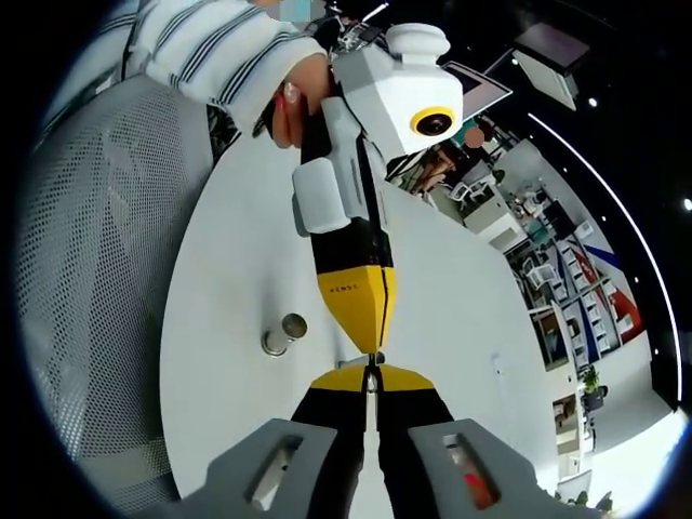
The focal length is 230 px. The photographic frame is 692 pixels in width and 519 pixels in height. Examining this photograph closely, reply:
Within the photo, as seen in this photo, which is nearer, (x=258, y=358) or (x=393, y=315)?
(x=258, y=358)

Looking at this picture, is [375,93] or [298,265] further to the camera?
[298,265]

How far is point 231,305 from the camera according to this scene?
0.191 m

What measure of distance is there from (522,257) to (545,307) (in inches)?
76.75

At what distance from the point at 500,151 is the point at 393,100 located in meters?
6.091

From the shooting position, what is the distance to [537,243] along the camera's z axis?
10.320 feet

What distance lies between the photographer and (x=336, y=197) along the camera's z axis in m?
0.091

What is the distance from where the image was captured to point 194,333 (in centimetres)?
15.5

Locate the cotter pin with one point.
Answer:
[373,374]

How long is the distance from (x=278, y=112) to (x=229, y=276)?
0.529 feet

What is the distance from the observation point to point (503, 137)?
4.189m

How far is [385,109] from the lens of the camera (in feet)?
0.323

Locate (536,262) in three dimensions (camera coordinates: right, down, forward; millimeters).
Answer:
(3605, -52, 3679)

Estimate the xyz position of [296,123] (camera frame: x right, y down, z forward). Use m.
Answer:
(-0.038, -0.083, 0.113)

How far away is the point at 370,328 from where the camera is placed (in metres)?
0.101

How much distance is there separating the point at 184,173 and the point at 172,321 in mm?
171

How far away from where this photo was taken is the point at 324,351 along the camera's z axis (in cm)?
22.6
